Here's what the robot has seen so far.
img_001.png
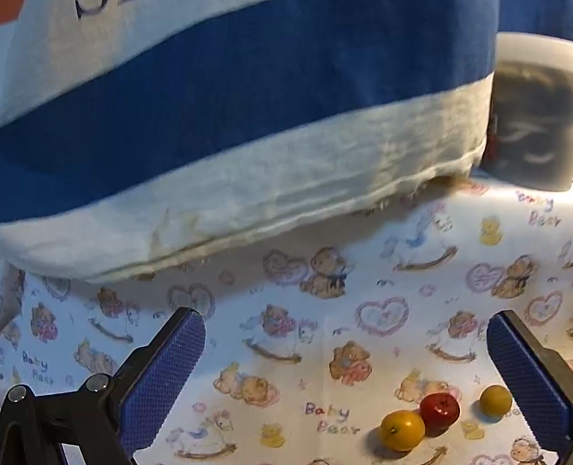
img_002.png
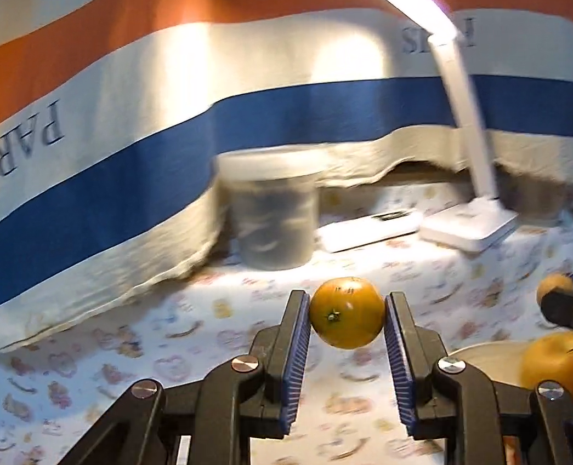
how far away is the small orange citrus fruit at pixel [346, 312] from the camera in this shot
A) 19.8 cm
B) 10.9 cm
B

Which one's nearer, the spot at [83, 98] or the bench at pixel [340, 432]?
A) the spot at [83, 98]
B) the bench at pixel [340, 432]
A

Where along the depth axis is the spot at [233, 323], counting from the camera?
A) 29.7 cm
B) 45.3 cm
A

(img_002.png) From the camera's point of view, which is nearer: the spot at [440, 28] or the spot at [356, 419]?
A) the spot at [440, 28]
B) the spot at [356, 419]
A

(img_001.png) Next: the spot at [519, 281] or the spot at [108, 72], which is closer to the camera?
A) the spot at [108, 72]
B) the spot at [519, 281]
A

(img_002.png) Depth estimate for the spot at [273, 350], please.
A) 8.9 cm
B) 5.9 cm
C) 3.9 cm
A

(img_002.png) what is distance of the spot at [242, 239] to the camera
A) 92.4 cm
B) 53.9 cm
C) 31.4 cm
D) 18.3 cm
C

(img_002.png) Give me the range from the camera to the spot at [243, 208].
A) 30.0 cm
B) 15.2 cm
A

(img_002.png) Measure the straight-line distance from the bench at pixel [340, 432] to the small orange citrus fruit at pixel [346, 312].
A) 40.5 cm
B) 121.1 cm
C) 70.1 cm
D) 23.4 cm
D

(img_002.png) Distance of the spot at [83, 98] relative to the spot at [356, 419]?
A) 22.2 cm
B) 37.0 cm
B

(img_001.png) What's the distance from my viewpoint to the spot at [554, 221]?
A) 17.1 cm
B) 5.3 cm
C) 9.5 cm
A

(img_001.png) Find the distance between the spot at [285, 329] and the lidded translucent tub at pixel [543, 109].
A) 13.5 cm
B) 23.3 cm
B

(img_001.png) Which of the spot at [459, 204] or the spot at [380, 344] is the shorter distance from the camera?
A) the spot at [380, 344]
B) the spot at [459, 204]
B

